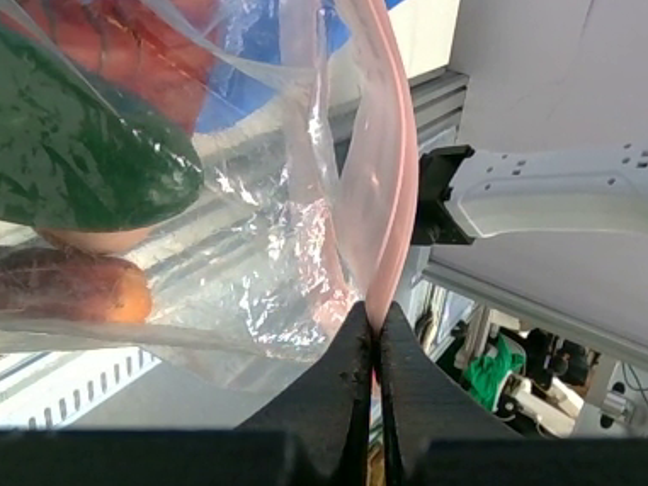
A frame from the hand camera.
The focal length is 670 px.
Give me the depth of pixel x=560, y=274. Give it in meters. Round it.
0.90 m
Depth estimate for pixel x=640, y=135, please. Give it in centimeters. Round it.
78 cm
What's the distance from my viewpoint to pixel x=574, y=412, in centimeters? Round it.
141 cm
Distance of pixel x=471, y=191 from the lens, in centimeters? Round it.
54 cm
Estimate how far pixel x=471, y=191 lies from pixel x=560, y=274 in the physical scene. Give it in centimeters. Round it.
42 cm
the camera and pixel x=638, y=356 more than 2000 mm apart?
no
